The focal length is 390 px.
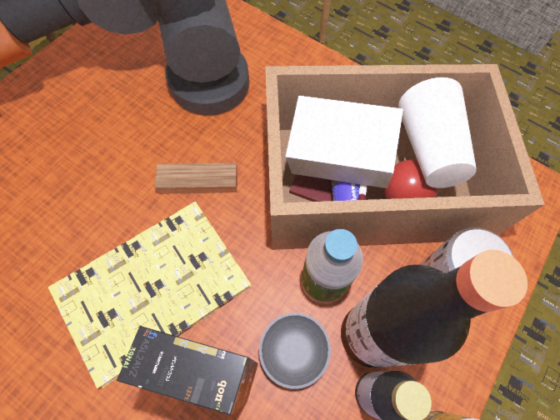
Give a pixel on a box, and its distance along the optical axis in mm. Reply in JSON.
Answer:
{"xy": [344, 141], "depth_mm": 439}

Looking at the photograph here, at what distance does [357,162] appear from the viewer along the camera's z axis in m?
0.43

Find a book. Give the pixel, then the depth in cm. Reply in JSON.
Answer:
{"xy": [147, 289], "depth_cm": 47.9}

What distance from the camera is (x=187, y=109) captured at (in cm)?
59.4

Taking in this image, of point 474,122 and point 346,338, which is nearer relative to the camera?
point 346,338

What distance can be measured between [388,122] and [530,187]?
0.17 metres

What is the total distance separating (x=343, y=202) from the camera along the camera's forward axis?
409 mm

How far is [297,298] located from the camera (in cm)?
48.8

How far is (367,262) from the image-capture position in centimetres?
50.7

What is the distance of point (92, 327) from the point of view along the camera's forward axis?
18.19 inches

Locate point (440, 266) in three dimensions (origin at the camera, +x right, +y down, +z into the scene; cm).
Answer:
(17.6, 6.2, 41.5)

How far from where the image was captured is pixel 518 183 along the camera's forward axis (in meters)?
0.43

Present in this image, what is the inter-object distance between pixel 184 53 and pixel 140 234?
0.23 m

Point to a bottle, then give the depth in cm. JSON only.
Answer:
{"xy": [392, 396], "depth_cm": 32.5}

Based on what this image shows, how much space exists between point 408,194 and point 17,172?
1.738ft

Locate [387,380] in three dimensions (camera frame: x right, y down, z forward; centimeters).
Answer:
(9.9, 15.7, 35.2)

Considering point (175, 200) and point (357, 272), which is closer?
point (357, 272)

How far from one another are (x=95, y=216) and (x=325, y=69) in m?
0.36

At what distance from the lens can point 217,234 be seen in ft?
1.71
